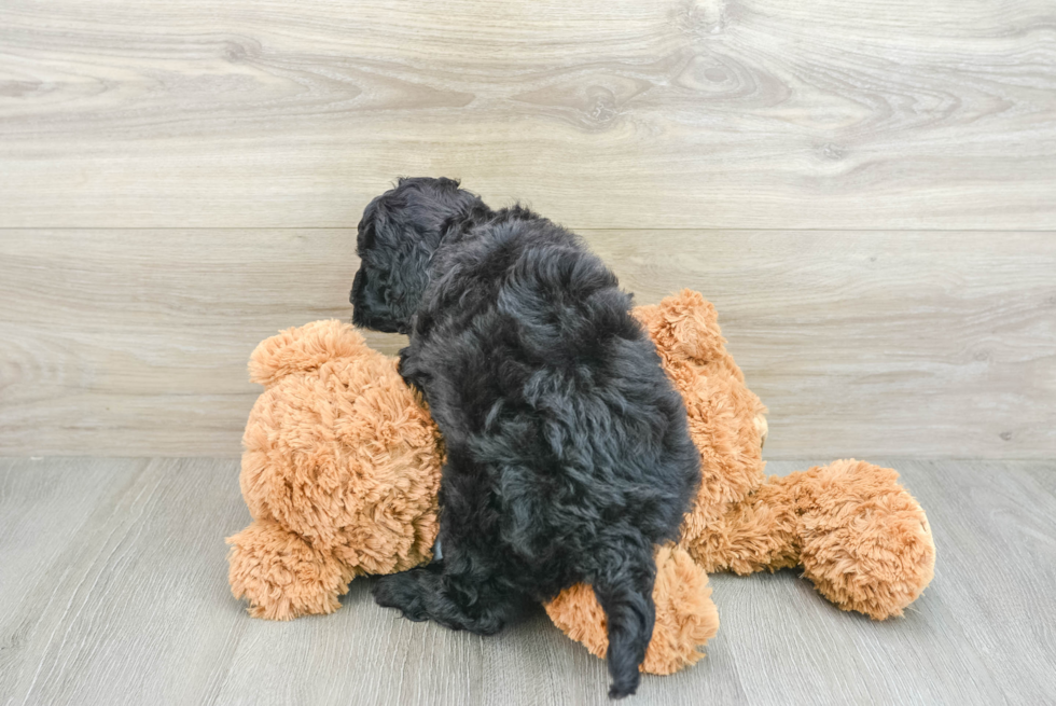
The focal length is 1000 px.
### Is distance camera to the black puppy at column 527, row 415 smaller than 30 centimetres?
No.

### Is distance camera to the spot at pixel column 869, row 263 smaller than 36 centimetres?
No.

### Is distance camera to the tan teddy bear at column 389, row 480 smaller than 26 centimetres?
No.

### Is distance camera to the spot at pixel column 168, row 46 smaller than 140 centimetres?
Yes.

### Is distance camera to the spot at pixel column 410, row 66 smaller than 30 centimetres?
No.

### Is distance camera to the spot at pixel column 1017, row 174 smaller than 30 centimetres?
No.

